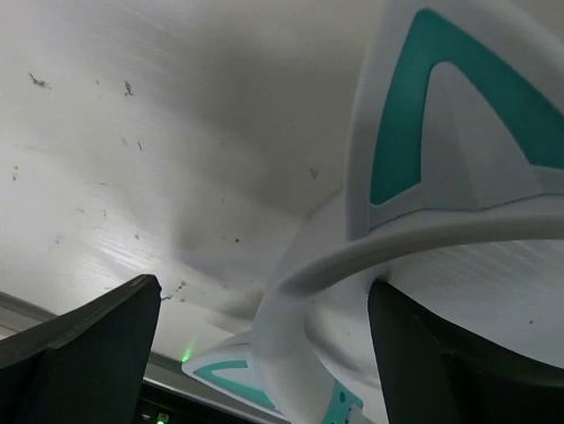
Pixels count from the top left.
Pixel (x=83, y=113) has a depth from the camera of 11.8 centimeters.
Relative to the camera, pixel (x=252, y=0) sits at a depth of 8.6 centimeters.
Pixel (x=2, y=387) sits 6.5 centimeters from the camera.
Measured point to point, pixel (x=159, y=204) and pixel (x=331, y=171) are 5.9 centimeters apart.
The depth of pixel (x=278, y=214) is 13.1 centimeters.
